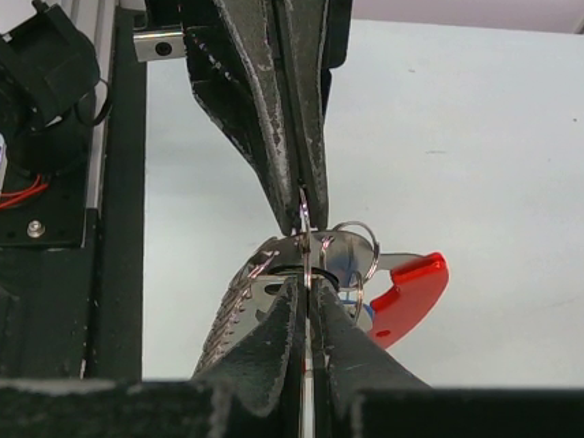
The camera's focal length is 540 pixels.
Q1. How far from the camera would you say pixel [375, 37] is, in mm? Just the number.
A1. 723

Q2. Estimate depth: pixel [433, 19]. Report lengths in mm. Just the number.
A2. 822

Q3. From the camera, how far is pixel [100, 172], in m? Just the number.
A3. 0.519

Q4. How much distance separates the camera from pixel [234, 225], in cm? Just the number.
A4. 50.9

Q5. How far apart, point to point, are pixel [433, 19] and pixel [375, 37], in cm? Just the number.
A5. 15.7

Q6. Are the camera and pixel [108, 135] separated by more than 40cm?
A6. yep

